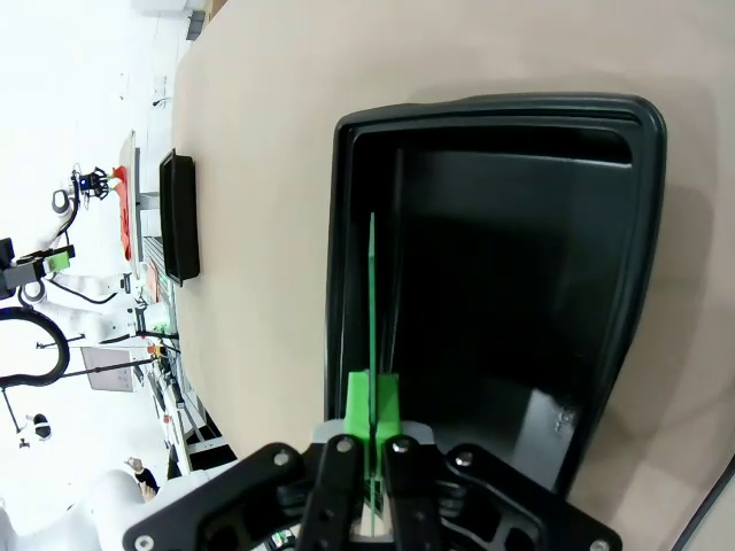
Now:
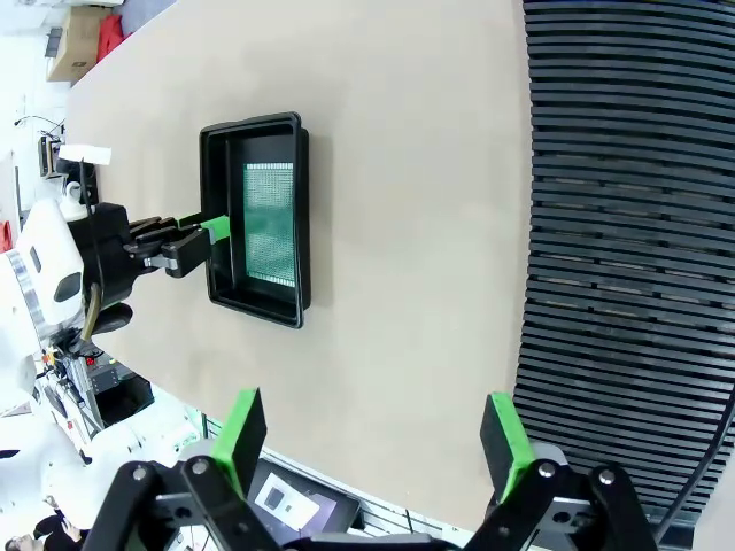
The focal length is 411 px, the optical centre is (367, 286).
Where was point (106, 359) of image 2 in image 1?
hidden
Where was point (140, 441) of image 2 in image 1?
hidden
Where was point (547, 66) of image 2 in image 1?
out of view
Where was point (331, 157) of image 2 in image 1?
[703, 253]
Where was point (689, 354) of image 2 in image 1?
out of view
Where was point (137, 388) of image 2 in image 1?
hidden
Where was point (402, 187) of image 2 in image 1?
out of view
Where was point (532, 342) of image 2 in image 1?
out of view
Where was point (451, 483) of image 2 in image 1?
out of view
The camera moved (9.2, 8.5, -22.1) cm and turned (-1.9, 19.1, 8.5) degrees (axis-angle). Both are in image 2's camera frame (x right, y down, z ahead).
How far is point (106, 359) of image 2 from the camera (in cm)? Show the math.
Match in image 1: hidden, so can't triangulate
Estimated depth ≈ 179.1 cm
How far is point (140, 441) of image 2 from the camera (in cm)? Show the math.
Match in image 1: hidden, so can't triangulate
Estimated depth ≈ 77.3 cm
